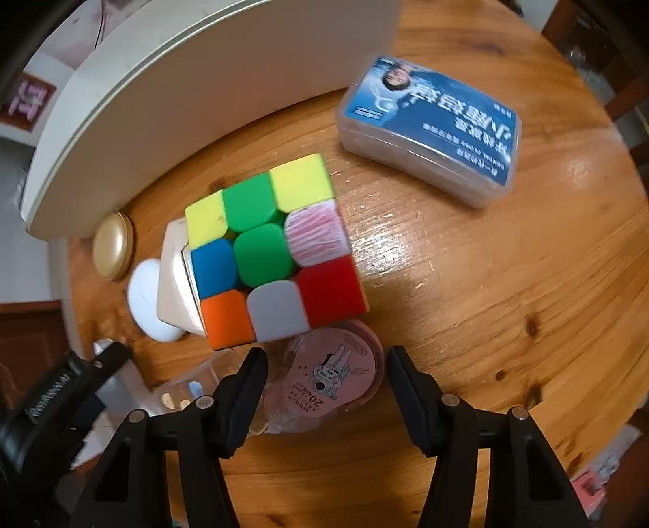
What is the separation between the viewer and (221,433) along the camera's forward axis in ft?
0.208

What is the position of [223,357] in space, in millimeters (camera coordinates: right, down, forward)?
(-61, 41, 132)

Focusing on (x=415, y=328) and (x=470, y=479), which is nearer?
(x=470, y=479)

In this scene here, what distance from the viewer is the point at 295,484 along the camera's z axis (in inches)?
5.03

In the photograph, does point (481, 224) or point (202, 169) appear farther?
point (202, 169)

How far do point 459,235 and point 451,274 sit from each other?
0.86 inches

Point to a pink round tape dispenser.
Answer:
(331,375)

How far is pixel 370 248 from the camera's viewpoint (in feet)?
0.423

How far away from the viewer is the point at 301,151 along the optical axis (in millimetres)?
136

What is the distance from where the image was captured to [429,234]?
0.124 metres

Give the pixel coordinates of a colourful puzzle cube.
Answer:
(269, 252)

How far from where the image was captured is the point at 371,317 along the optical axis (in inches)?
5.05

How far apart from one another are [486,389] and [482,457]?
60 millimetres

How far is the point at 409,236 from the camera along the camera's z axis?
125 millimetres

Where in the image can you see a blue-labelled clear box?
(432,130)

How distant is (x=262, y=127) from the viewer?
0.463 feet

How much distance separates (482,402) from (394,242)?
0.107m

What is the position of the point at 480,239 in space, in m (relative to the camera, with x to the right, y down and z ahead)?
(0.083, -0.026, 0.118)

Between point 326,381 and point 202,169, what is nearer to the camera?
point 326,381

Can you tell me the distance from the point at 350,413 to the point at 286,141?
16.8 cm

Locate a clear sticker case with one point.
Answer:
[190,385]

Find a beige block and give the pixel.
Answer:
(175, 276)
